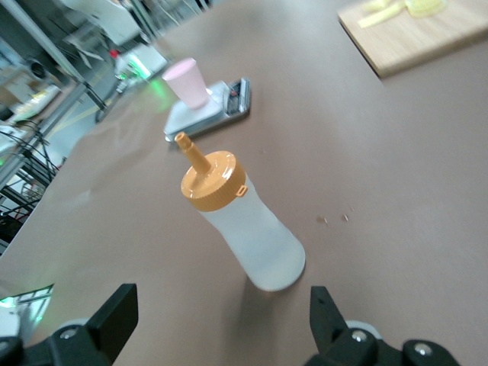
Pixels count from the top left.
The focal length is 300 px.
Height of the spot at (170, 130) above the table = 36 mm.
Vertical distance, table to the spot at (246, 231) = 101 mm.
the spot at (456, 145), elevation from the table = 0 mm.
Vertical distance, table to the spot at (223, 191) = 153 mm.
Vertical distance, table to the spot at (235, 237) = 98 mm.
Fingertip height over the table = 153 mm.
